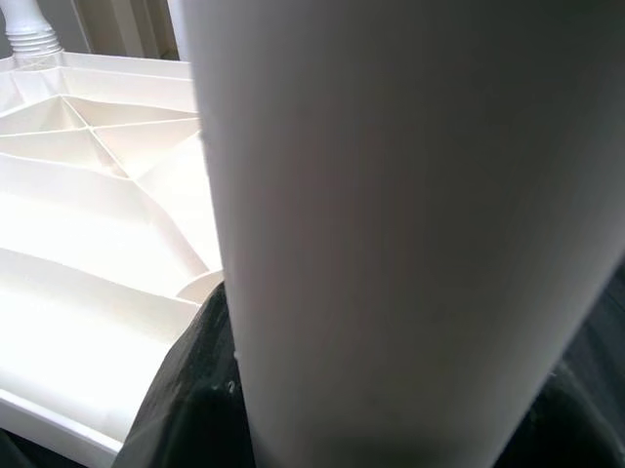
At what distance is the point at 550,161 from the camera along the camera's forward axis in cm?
4.1

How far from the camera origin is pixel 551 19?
0.035 m

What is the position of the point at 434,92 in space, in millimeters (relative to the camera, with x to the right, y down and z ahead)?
(12, -13, 39)

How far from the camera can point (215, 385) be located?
0.058 metres

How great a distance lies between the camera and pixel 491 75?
3.8 cm

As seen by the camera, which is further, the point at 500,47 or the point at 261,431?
the point at 261,431

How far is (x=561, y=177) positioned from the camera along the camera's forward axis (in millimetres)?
42

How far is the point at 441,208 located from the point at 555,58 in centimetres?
1.7

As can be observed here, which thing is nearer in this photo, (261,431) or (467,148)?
(467,148)

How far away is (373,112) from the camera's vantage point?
40 millimetres

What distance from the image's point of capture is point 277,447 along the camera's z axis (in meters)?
0.060

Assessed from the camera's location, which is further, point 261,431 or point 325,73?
point 261,431

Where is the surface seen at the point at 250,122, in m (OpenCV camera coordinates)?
(-0.007, -0.012, 0.045)

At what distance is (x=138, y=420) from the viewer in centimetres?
6.0

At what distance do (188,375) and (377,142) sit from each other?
43 millimetres

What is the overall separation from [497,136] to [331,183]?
0.70 inches

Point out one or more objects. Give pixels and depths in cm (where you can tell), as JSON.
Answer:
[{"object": "ribbed underside", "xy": [98, 196]}, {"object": "leg", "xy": [392, 196], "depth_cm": 4.4}]
